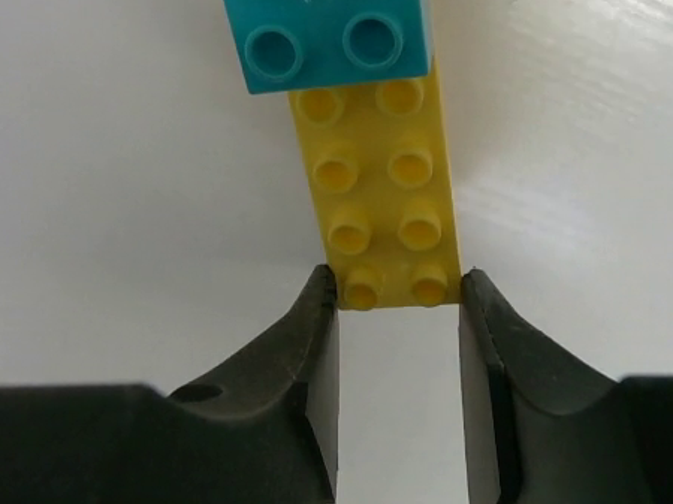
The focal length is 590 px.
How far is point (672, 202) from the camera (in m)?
0.17
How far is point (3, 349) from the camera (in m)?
0.22
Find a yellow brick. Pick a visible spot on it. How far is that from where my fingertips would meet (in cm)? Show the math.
Where the fingertips would meet: at (403, 283), depth ≈ 14.9 cm
Yellow brick: at (371, 141), depth ≈ 12.0 cm
Forward = object depth − fingertip depth = 12.0 − 14.9 = -2.9 cm
Right of the fingertips ≈ -0.6 cm
Down from the fingertips ≈ -3.3 cm
Total distance = √(forward² + right² + down²) = √((-2.9)² + (-0.6)² + (-3.3)²) = 4.4 cm
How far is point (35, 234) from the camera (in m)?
0.19
